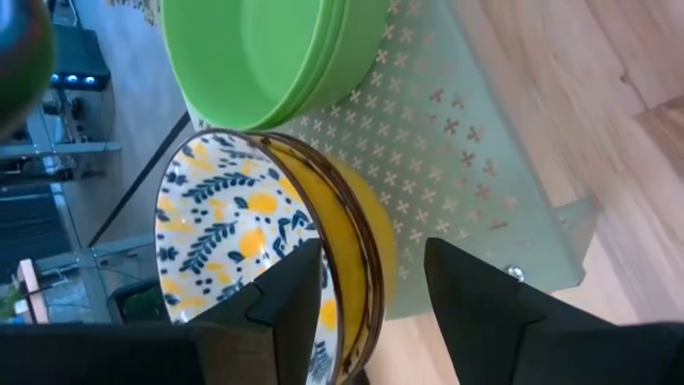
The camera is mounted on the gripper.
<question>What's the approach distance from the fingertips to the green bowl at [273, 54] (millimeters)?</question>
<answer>117</answer>
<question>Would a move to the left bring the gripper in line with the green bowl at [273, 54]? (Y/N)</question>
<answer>Y</answer>
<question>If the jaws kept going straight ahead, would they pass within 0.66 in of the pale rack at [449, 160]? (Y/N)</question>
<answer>N</answer>
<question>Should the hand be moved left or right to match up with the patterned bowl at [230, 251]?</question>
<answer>left</answer>
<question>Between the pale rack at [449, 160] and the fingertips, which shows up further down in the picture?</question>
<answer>the fingertips</answer>
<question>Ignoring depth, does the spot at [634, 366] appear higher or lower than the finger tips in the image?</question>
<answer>lower</answer>
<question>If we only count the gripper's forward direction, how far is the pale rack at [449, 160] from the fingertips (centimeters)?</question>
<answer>5.8</answer>
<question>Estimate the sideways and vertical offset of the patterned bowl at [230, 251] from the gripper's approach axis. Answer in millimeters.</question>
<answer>left: 72; down: 37</answer>
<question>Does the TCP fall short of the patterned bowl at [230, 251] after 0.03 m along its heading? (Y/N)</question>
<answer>Y</answer>
